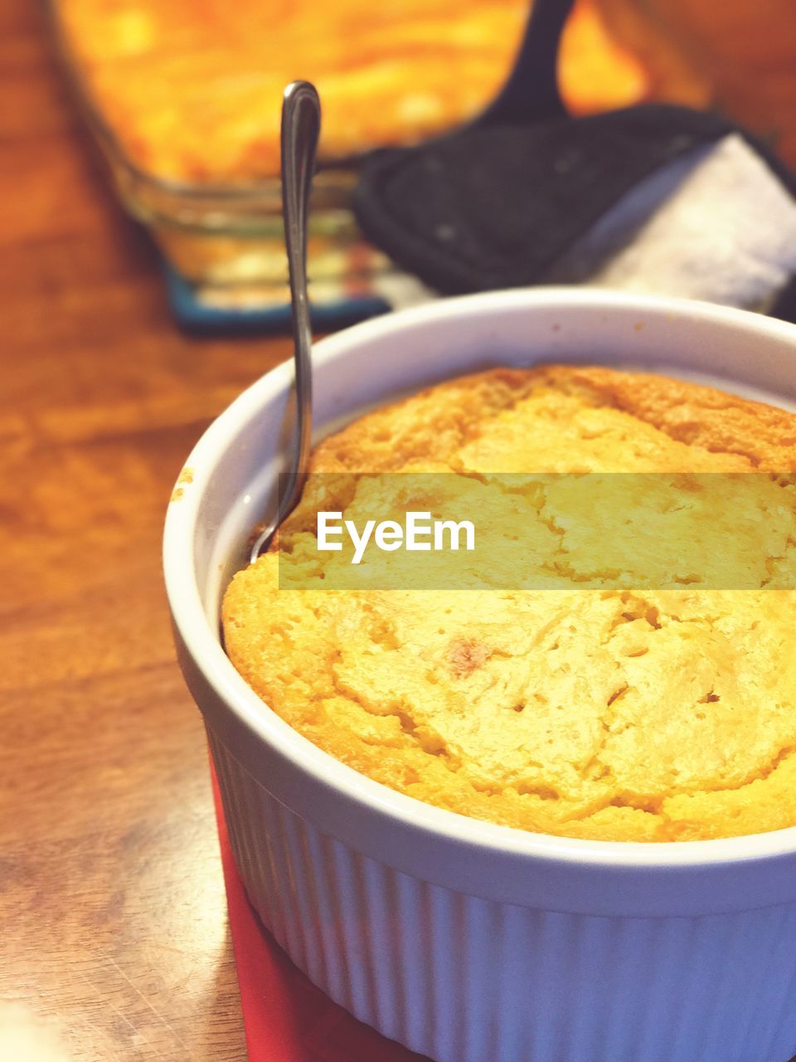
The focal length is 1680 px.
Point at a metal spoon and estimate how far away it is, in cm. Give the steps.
Location: (296, 246)
Edges: (254, 561), (300, 80)
Size in pixels = sqrt((300 - 254)^2 + (561 - 80)^2) = 483 px
Real size ≈ 13.5 cm
Distance from the camera = focal length * real size / size in pixels = 1680 * 13.5 / 483 = 47.0 cm
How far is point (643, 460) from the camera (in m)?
0.490
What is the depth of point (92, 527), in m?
0.592
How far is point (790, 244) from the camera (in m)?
0.614
